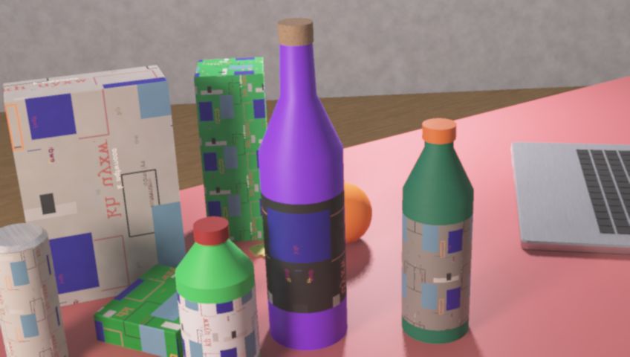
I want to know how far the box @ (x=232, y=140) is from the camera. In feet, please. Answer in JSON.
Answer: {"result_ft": 3.2}
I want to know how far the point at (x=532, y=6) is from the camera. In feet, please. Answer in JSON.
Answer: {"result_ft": 13.2}
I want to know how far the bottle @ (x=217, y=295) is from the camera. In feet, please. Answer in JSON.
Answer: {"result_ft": 2.4}
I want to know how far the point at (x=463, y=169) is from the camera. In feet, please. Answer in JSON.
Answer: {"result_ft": 2.5}
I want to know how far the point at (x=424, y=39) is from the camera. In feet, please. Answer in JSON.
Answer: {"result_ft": 13.3}
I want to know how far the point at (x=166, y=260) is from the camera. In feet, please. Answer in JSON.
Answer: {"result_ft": 3.0}
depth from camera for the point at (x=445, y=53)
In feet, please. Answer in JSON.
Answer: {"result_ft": 13.4}
